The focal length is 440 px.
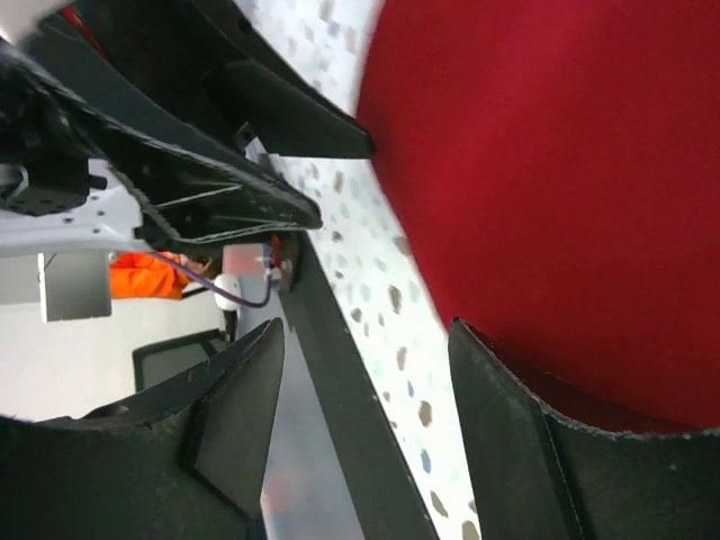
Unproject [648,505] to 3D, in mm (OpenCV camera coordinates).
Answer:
(31, 25, 49)

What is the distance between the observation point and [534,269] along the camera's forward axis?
0.167m

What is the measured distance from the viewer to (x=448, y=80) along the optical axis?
195 mm

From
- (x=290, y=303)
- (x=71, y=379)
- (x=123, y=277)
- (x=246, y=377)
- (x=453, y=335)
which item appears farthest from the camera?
(x=71, y=379)

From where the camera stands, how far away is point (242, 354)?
108mm

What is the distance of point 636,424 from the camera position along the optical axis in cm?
6.3

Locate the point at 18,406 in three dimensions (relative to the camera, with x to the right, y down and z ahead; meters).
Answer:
(-1.888, 0.699, 2.355)

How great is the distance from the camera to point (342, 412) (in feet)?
1.304

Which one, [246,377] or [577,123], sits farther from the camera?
[577,123]

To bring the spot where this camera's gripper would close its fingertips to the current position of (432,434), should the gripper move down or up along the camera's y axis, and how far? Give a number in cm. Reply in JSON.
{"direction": "down", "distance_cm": 8.0}

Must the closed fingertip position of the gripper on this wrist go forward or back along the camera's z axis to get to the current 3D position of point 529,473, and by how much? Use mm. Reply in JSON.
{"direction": "back", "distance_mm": 75}

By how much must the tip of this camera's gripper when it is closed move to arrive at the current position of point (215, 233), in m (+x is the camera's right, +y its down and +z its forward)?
(-0.068, -0.038, 0.051)

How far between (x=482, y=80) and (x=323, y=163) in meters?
0.247

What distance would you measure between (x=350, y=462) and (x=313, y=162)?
281mm

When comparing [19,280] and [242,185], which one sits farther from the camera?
[19,280]

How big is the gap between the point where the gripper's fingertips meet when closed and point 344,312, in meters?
0.240

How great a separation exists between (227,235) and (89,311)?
1.239 meters

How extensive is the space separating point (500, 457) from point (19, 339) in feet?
10.247

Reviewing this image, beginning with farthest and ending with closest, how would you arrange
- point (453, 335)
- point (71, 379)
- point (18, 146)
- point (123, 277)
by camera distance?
point (71, 379) > point (123, 277) > point (18, 146) > point (453, 335)

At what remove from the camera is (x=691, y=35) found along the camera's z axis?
11.3cm

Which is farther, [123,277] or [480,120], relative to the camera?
[123,277]

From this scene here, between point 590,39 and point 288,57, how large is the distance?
407mm

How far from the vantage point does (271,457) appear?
2.210 ft

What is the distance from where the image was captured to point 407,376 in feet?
0.970

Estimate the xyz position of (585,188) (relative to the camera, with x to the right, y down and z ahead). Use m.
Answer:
(0.071, -0.029, 0.144)

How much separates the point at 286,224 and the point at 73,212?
35.4 cm

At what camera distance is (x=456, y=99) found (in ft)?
0.627
